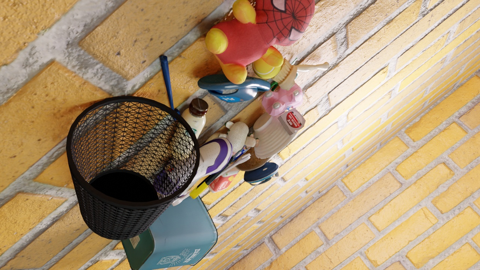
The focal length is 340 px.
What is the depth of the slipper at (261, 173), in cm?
115.7
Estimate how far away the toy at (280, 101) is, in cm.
93.8
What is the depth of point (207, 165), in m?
0.860
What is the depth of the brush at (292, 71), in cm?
88.2
